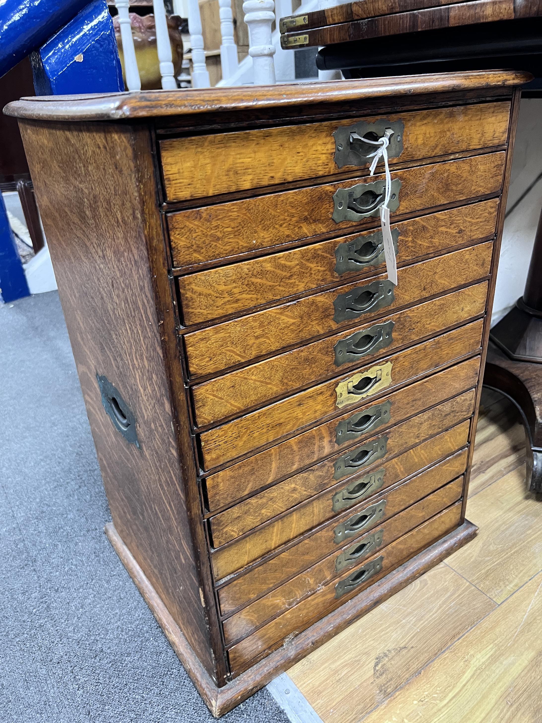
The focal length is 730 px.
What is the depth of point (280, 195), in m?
0.73
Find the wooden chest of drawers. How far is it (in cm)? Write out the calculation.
Pixel: (277, 341)
Endpoints: (264, 683), (285, 89)
Size in pixels = sqrt((285 - 264)**2 + (683 - 89)**2) = 594 px
Real size ~ 68.0 cm
Distance = focal length * real size / size in pixels = 730 * 68.0 / 594 = 83.6 cm
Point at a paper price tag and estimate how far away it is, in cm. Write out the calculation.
Pixel: (388, 245)
Endpoints: (383, 206), (395, 285)
Size in pixels = sqrt((395 - 383)**2 + (285 - 206)**2) = 80 px
Real size ~ 8.7 cm
Distance = focal length * real size / size in pixels = 730 * 8.7 / 80 = 79.4 cm
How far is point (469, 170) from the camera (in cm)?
86.7
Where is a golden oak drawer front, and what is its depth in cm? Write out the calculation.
Pixel: (321, 148)
Endpoints: (162, 171), (506, 122)
Size in pixels = sqrt((506 - 162)**2 + (171 - 122)**2) = 347 px
Real size ~ 34.3 cm
Distance = focal length * real size / size in pixels = 730 * 34.3 / 347 = 72.2 cm
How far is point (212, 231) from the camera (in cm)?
69.5
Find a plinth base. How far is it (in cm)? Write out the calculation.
Pixel: (301, 641)
Endpoints: (174, 650), (475, 534)
Size in pixels = sqrt((475 - 174)**2 + (650 - 534)**2) = 323 px
Real size ~ 45.8 cm
Distance = focal length * real size / size in pixels = 730 * 45.8 / 323 = 103.5 cm
